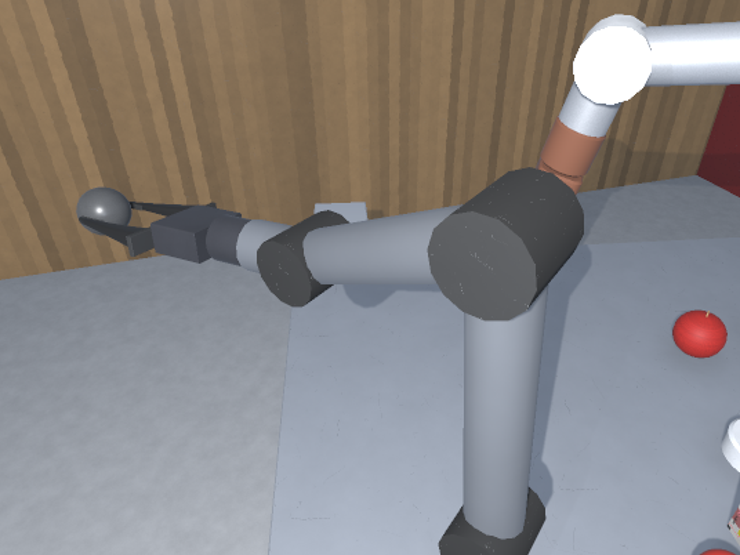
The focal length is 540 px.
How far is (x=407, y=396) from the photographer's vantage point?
2.613ft

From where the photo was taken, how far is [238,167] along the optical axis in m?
2.722

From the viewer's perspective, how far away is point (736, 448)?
0.657 m

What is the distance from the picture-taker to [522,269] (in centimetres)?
29.0

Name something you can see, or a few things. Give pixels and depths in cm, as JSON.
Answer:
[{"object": "ball", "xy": [104, 207], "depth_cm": 64.5}]

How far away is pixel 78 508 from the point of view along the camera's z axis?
1686mm

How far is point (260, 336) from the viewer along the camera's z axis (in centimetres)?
231.3

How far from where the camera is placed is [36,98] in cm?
234.6
